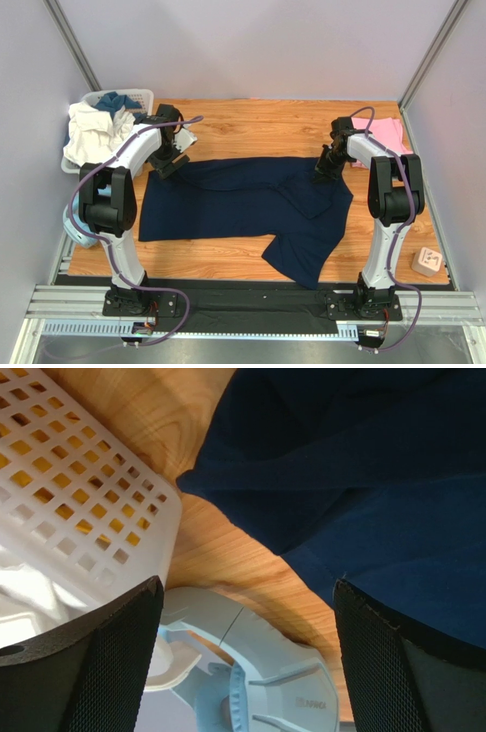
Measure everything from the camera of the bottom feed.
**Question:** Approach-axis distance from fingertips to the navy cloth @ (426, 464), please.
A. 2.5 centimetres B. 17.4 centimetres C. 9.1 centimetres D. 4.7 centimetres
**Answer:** D

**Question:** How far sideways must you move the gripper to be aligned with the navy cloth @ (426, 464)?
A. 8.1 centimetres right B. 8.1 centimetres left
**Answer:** A

